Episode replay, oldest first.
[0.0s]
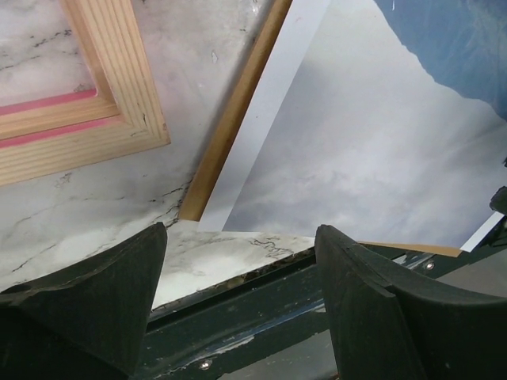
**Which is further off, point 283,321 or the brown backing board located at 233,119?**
point 283,321

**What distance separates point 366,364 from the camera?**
3.4 inches

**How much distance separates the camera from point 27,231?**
5.6 inches

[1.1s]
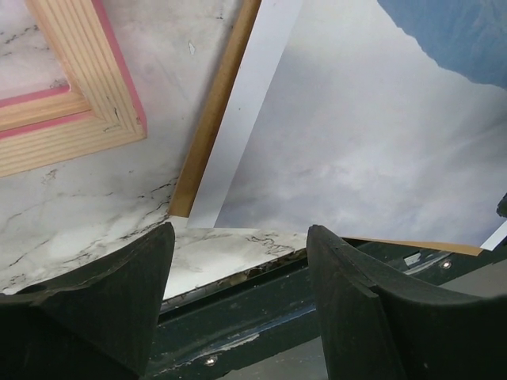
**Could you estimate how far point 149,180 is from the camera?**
6.0 inches

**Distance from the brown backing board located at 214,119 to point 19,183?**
3.5 inches

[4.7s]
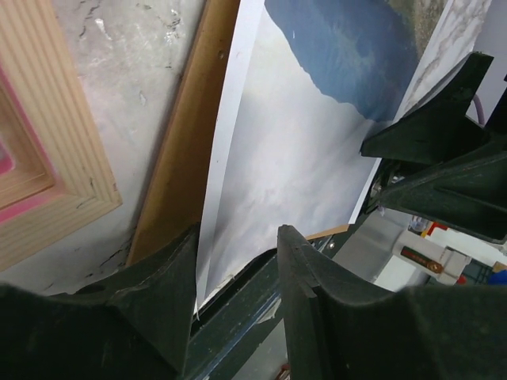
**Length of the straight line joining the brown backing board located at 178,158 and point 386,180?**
14.0 inches

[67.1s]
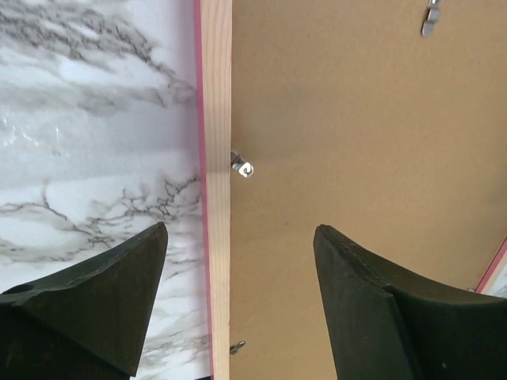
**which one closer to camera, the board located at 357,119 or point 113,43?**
point 113,43

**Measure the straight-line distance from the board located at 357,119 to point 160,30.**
5.0 inches

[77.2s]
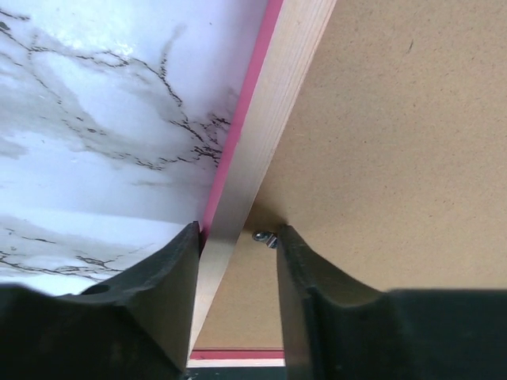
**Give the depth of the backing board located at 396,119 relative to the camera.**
4.8 inches

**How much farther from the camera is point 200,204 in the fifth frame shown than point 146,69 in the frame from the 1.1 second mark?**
1.1 inches

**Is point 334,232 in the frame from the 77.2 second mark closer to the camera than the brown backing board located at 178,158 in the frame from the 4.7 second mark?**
no

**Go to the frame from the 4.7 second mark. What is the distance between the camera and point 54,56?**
2.8 inches

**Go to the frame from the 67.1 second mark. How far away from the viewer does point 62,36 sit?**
5.4 inches

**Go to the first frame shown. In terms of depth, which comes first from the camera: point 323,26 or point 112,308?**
point 112,308

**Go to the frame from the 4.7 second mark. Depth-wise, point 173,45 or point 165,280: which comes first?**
point 165,280

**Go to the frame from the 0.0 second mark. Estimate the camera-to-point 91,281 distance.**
3.2 inches

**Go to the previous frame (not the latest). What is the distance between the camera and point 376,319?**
3.0 inches

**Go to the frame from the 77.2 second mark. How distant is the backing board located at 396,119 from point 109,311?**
4.6 inches

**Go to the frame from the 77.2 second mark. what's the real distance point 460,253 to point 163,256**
7.0 inches

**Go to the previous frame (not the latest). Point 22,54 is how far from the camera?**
5.3 inches

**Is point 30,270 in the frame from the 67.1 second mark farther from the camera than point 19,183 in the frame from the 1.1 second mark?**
yes

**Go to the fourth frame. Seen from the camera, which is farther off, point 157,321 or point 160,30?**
point 157,321

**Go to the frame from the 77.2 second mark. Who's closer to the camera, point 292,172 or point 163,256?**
point 163,256

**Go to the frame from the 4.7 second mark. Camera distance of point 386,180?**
16.5 inches

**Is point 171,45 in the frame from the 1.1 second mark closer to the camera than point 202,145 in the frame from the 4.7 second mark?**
yes

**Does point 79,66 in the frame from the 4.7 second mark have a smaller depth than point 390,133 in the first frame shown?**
yes

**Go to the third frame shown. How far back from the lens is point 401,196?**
8.4 inches

